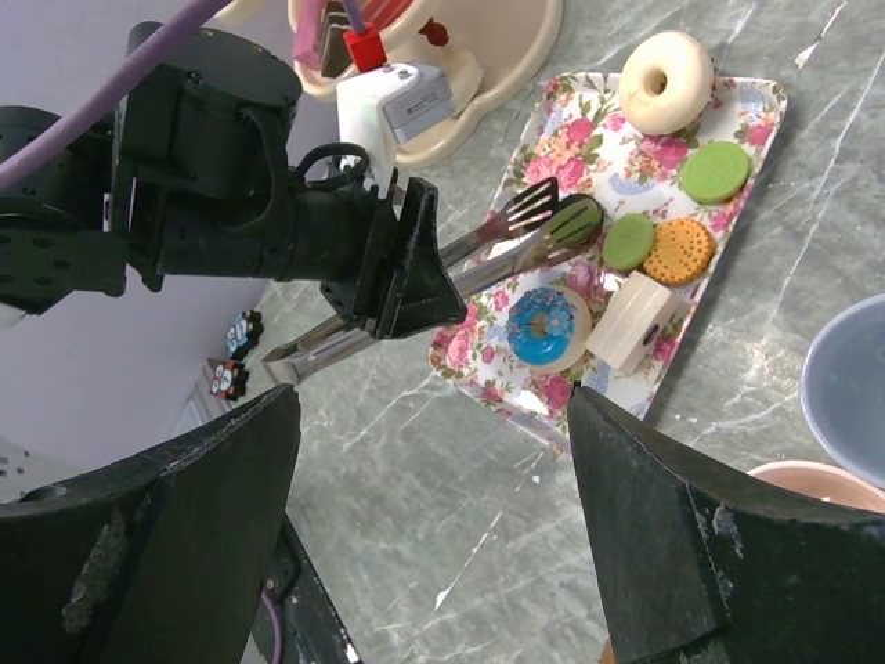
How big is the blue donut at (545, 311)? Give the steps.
Actual size ≈ 6.0 cm
Edges: (540, 288), (540, 365)
Size in the image = 365 − 288 = 77 px
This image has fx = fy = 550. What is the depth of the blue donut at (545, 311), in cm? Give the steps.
Depth = focal length × actual size / size in the image = 550 × 6.0 / 77 = 42.9 cm
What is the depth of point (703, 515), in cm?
6.8
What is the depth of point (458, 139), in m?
0.570
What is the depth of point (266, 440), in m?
0.121
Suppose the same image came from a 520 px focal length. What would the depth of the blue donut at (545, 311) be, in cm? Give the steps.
Depth = focal length × actual size / size in the image = 520 × 6.0 / 77 = 40.5 cm
